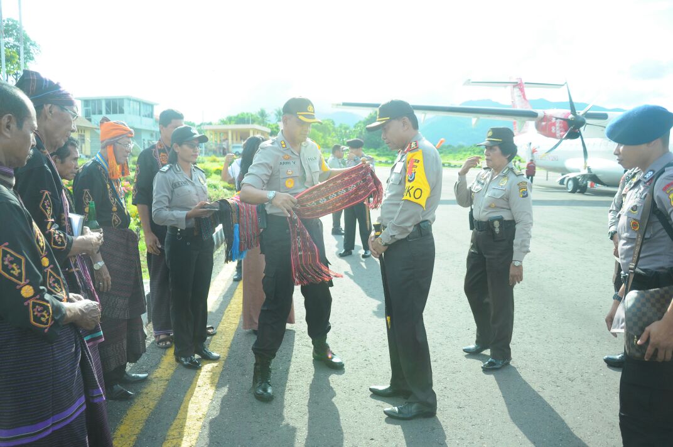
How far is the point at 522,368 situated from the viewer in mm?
4105

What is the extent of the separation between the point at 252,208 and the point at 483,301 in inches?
92.8

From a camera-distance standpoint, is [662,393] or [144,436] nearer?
[662,393]

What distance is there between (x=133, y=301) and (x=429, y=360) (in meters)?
2.40

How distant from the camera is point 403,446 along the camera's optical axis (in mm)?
2953

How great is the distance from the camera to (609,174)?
21.0 meters

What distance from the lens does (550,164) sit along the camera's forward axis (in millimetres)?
27484

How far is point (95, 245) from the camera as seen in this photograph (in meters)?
2.42

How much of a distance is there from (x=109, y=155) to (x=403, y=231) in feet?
8.26

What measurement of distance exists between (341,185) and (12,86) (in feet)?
7.85

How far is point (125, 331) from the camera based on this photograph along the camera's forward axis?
12.1 ft

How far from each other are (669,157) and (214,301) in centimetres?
508

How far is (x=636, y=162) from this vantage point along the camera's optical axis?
2.57 meters

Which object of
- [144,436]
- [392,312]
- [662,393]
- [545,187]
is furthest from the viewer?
[545,187]

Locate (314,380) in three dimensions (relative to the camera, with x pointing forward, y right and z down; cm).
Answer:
(390, -18, 129)

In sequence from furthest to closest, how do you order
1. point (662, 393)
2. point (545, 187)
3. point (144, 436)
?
point (545, 187) → point (144, 436) → point (662, 393)

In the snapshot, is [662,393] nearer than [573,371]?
Yes

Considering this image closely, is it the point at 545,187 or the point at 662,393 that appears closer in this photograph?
the point at 662,393

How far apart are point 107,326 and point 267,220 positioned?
144 cm

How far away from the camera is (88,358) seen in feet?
7.26

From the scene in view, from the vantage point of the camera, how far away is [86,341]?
234cm

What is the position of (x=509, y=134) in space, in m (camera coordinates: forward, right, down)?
(4.41, 1.62, -0.83)

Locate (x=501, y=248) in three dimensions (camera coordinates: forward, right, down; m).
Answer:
(4.23, 1.48, 0.23)
